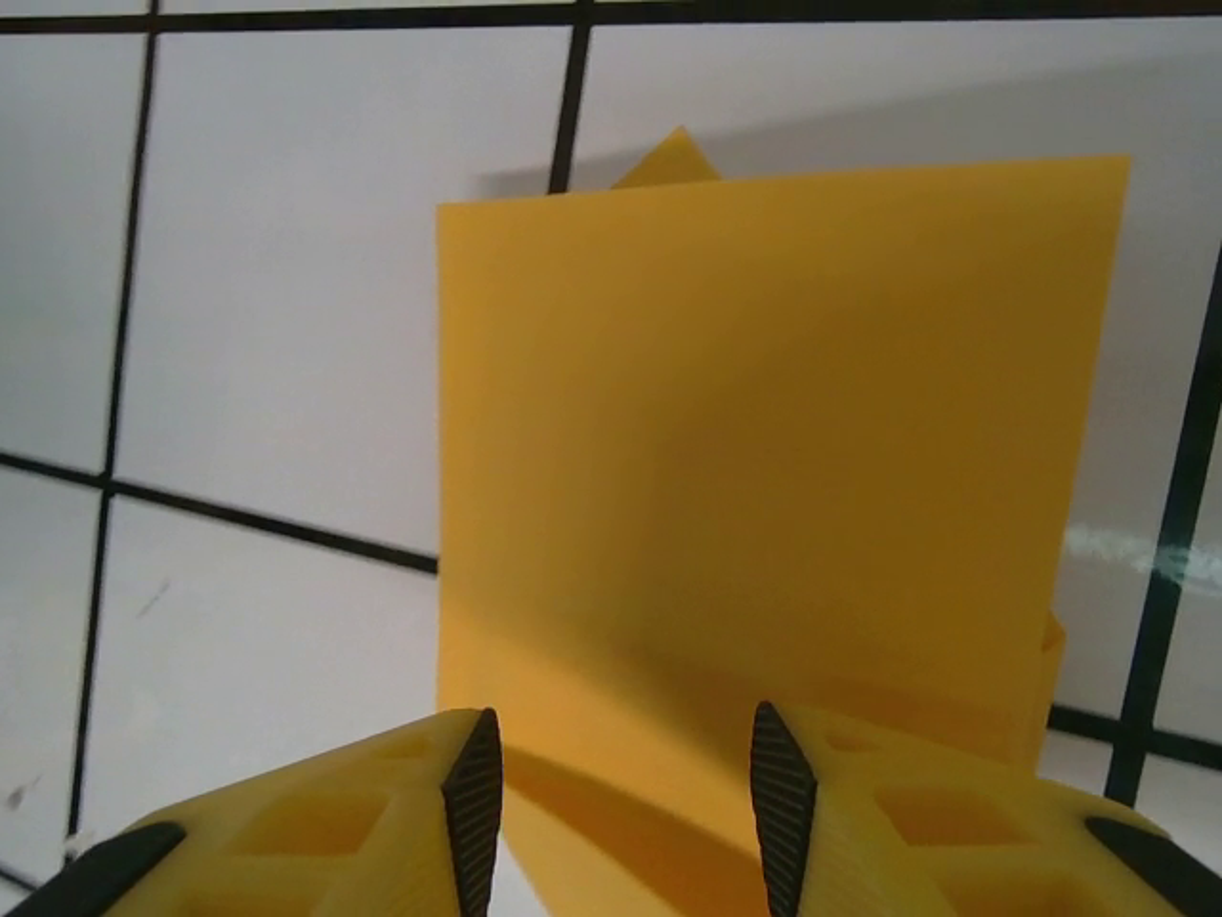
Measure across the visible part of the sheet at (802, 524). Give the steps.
Real size: about 10.0 cm
Edge pixels: (442, 524), (1064, 524)
Size in the image = 1064 - 442 = 622 px
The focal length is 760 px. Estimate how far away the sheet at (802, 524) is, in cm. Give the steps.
Depth = focal length * real size / size in the image = 760 * 10.0 / 622 = 12.2 cm
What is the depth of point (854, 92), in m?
0.12
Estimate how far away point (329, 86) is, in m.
0.15
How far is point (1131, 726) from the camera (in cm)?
10.5
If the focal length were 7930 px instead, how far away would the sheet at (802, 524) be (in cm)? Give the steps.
Depth = focal length * real size / size in the image = 7930 * 10.0 / 622 = 127.5 cm
